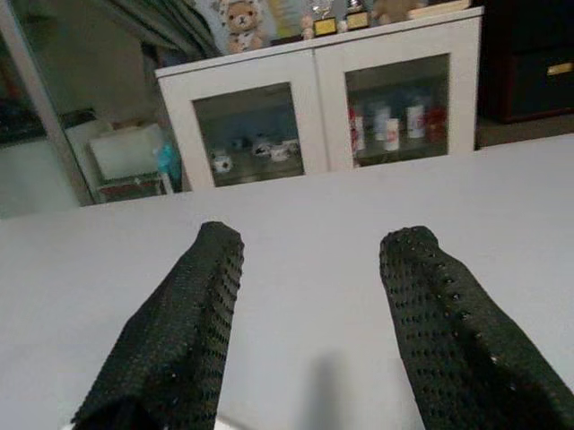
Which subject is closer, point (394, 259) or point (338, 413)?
point (394, 259)

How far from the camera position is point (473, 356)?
0.198 ft

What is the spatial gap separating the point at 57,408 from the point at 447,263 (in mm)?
233

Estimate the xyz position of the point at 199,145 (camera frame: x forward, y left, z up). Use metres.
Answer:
(0.895, 0.216, 0.160)

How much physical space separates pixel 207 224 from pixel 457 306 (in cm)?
6.2

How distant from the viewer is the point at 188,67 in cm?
83.4

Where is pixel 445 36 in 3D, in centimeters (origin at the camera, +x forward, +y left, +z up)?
(80.5, -35.1, 38.8)

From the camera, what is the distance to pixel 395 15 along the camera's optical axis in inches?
38.95

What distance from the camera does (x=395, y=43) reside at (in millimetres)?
815

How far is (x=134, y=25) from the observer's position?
100.3 centimetres

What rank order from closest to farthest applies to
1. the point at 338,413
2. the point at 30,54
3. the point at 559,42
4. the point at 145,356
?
the point at 145,356
the point at 338,413
the point at 559,42
the point at 30,54

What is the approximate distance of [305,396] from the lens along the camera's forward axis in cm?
18.8

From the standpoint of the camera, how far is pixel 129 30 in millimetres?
1007

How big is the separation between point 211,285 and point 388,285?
5.3cm

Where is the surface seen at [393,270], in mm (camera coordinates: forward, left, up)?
(95, -28, -16)

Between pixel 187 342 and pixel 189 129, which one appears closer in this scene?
pixel 187 342

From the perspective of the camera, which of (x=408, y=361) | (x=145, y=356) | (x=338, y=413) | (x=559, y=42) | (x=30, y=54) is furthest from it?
(x=30, y=54)

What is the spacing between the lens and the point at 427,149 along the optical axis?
3.044ft

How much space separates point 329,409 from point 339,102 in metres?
0.78

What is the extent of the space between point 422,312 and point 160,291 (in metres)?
0.05

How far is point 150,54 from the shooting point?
3.535 ft

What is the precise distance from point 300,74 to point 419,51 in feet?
0.90

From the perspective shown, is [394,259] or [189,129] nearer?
[394,259]
